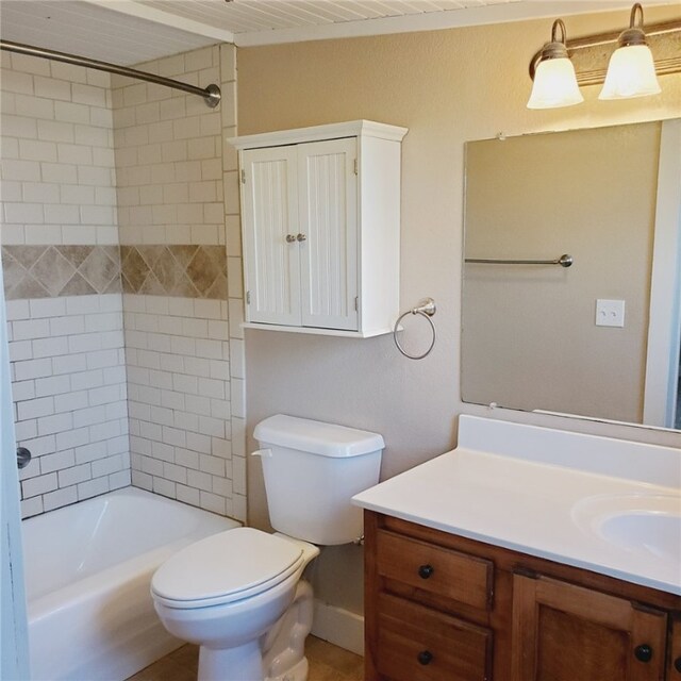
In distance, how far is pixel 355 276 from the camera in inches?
83.7

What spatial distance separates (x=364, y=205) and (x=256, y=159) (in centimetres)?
46

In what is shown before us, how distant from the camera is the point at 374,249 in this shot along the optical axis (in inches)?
84.4

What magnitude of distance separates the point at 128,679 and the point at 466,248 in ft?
6.24

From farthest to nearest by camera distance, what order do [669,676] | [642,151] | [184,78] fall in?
[184,78] > [642,151] > [669,676]

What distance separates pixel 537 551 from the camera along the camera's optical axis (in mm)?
1493

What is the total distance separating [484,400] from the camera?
2.13 metres

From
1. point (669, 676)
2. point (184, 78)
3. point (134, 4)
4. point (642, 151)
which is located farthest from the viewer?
point (184, 78)

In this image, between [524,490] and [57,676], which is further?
[57,676]

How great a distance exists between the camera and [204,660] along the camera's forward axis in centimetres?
219

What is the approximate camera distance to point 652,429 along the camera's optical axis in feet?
6.05

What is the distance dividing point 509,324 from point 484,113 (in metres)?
0.63

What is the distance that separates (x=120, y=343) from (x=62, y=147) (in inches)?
34.7

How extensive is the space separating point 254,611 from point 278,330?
2.95 ft

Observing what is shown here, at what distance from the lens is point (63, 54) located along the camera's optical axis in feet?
7.18

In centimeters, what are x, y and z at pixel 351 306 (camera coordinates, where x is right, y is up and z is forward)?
(4, 11, 215)

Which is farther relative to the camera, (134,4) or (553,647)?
(134,4)

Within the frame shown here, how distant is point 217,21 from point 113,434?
1.82 metres

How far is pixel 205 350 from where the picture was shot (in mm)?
2816

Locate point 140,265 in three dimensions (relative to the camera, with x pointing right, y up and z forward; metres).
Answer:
(-0.88, 0.33, 3.01)

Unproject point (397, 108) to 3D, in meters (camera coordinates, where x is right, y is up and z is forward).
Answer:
(0.18, 0.75, 2.19)

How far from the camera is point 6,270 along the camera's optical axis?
2.72 m

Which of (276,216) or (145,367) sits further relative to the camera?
(145,367)
